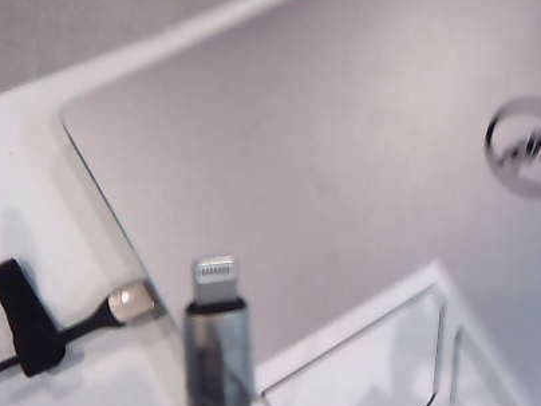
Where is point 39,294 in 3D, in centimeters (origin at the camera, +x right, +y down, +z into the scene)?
(-9.2, 3.6, 24.3)

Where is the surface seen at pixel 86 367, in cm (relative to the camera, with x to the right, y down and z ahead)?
(-7.1, 6.4, 23.3)

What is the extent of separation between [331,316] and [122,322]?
0.08 m

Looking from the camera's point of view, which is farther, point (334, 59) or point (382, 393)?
point (334, 59)

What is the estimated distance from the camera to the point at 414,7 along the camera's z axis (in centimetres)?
27.6

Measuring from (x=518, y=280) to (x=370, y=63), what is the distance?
0.11 m

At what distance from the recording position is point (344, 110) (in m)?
0.26

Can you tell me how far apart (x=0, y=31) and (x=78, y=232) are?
99.1cm

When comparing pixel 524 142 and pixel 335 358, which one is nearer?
pixel 335 358

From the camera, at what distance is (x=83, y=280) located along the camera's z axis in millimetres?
246

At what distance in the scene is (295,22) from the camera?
27.0cm

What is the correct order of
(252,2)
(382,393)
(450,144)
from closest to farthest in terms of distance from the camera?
(382,393)
(450,144)
(252,2)

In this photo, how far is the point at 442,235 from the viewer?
0.782 ft

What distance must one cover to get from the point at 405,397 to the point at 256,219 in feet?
0.28

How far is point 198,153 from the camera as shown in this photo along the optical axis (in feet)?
0.81

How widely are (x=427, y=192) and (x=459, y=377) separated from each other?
0.07 meters

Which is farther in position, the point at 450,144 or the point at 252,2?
the point at 252,2

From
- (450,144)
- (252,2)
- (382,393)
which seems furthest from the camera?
(252,2)

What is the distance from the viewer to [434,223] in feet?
0.79

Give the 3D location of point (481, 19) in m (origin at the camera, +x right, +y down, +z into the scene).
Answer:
(0.094, -0.081, 0.275)

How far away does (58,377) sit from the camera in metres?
0.23

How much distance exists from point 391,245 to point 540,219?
6.2 centimetres

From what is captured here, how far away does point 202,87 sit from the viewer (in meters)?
0.26
